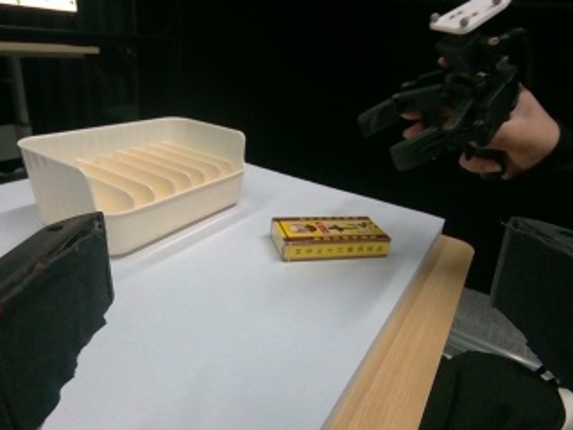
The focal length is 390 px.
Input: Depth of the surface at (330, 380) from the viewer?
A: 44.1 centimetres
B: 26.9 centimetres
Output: B
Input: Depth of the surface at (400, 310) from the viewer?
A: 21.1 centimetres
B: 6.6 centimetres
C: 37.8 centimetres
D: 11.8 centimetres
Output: C
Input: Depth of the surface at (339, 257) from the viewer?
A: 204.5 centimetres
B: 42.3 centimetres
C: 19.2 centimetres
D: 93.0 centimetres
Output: B
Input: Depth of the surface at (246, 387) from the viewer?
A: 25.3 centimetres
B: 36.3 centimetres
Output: A
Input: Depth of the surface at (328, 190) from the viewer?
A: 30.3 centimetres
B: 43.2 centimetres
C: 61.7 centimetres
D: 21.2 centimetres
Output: C
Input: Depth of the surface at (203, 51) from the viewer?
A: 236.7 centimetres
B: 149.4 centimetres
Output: B
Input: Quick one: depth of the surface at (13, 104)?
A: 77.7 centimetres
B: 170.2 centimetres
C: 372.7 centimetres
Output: B
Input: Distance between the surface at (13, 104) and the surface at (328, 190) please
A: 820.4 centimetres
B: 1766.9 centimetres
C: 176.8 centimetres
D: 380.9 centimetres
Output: C
